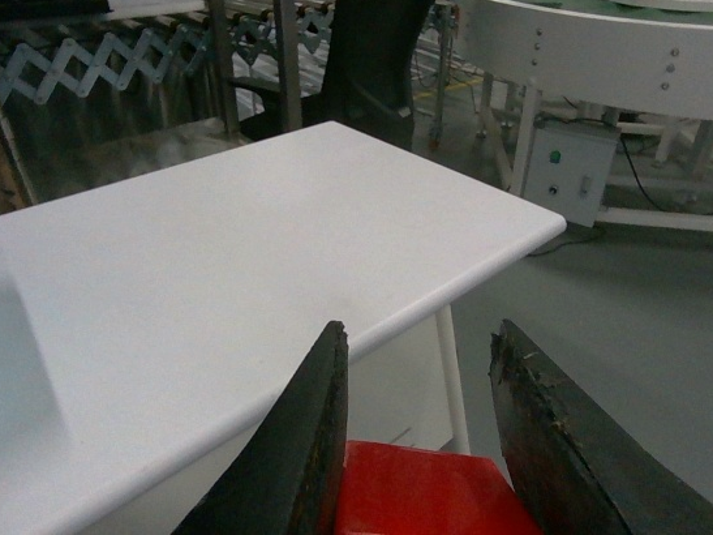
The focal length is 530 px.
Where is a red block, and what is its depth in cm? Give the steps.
Pixel: (426, 488)
Endpoints: (342, 488), (511, 488)
Size in pixels = 511 - 342 = 169 px
Physical size: about 2.5 cm
Distance = focal length * physical size / size in pixels = 530 * 2.5 / 169 = 7.8 cm
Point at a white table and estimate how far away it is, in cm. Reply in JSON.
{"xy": [205, 247], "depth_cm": 61.5}
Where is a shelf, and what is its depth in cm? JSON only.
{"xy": [284, 26], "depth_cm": 119.1}
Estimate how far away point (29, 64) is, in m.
1.464
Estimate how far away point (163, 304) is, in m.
0.521
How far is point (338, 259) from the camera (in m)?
0.592
